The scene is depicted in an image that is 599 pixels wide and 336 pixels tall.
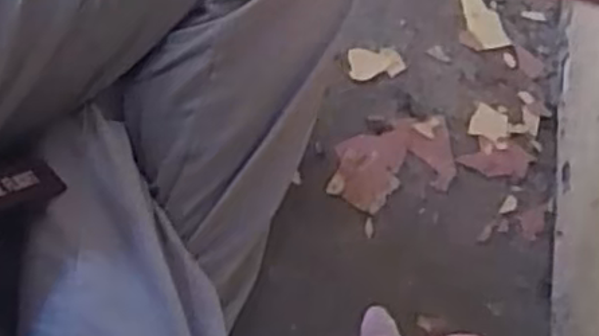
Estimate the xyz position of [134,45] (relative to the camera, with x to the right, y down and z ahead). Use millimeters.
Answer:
(-119, -88, 595)

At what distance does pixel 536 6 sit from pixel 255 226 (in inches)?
15.54

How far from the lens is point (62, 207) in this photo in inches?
22.22

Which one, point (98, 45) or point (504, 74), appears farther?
point (504, 74)

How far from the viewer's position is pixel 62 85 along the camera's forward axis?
1.968 feet

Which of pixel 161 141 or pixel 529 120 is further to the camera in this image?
pixel 529 120

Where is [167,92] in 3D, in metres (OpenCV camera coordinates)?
(-0.094, -0.054, 0.592)

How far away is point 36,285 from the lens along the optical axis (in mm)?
533

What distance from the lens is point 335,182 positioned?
752 mm

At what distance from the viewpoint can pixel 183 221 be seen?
59.8 centimetres

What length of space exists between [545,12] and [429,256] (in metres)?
0.278

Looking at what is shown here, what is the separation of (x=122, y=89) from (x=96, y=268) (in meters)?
0.145

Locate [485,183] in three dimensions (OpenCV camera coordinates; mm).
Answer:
(163, 13, 764)

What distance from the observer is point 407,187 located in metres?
0.757

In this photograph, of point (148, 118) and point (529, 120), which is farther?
point (529, 120)

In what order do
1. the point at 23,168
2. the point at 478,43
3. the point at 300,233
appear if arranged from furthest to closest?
the point at 478,43 → the point at 300,233 → the point at 23,168

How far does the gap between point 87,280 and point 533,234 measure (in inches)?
15.97

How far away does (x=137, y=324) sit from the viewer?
500mm

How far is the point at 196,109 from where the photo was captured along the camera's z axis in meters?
0.589

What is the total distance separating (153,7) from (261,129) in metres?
0.115

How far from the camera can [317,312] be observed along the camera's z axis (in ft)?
2.342

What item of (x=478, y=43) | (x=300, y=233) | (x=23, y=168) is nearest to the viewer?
(x=23, y=168)

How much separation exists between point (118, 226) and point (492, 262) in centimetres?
34.5
